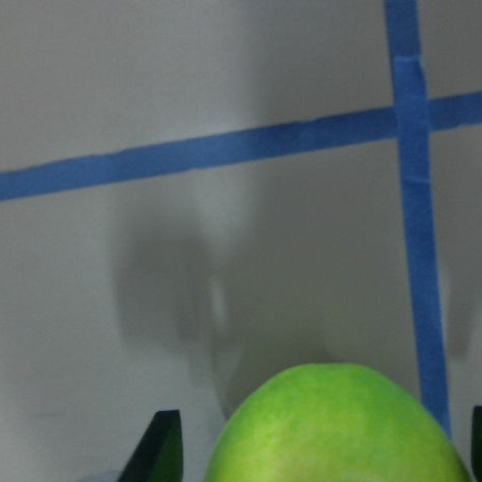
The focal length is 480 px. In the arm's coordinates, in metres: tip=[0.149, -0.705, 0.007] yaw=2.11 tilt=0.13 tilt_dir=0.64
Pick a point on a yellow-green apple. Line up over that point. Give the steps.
Yellow-green apple: pixel (336, 437)
Where the gripper would land: (319, 388)
Gap right in the image ≈ 0.001 m
Gap up in the image ≈ 0.013 m (measured in the arm's xy plane; from this camera angle, the point appears below the landing spot)
Image right, in the arm's axes = (cos(yaw), sin(yaw)) = (cos(2.11), sin(2.11)) = (-0.513, 0.858)
Image up, in the arm's axes = (-sin(yaw), cos(yaw)) = (-0.858, -0.513)
Move = gap right * image right + gap up * image up = 0.001 * (-0.513, 0.858) + 0.013 * (-0.858, -0.513) = (-0.012, -0.006) m
Target = tip + move = (0.149, -0.705) + (-0.012, -0.006) = (0.137, -0.711) m
Length of the move = sqrt((-0.012)^2 + (-0.006)^2) = 0.013 m
Lined up to begin with (within 0.02 m)? 0.013 < 0.02, so yes
